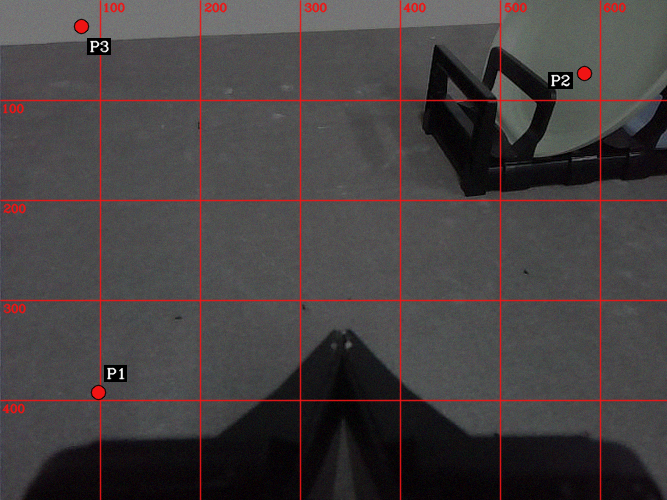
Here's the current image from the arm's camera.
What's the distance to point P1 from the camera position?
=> 23.3cm
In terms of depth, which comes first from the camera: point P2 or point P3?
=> point P2
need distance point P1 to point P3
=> 56.2cm
